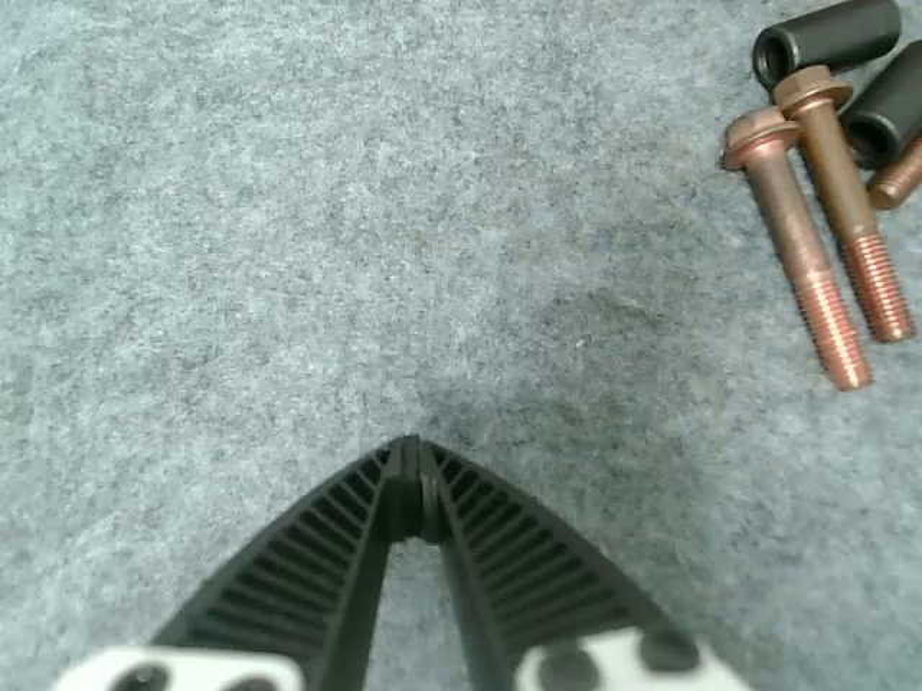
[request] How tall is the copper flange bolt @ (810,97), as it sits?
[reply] 0.7 inches
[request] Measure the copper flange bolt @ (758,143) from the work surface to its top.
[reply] 0.6 inches
